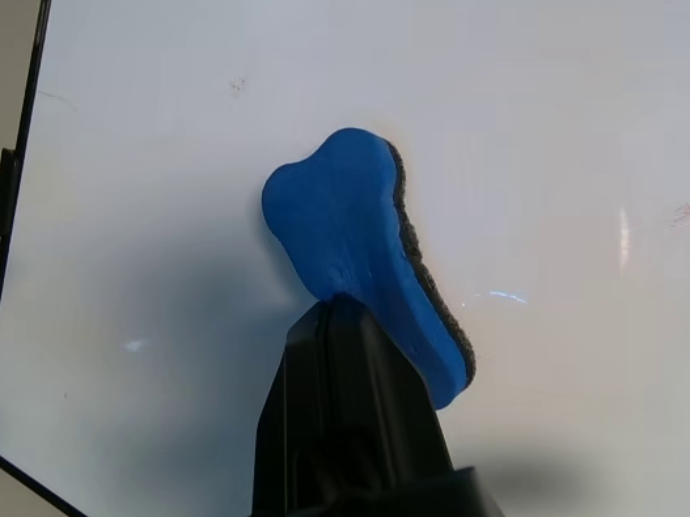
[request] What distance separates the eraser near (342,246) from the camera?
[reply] About 13.2 centimetres.
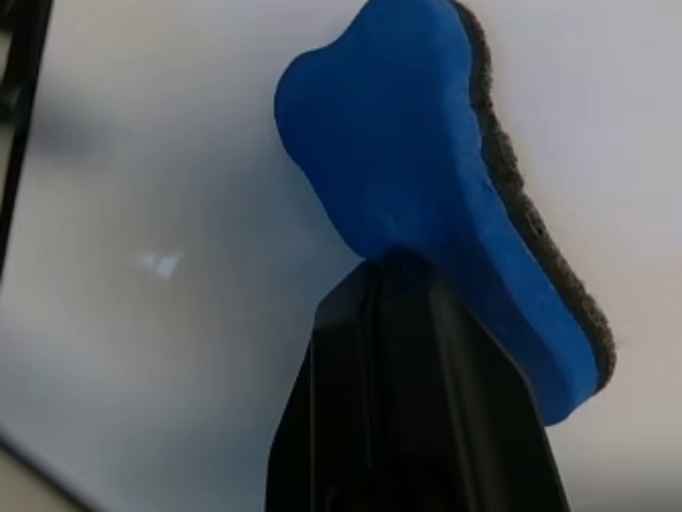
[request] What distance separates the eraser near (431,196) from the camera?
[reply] About 12.6 centimetres.
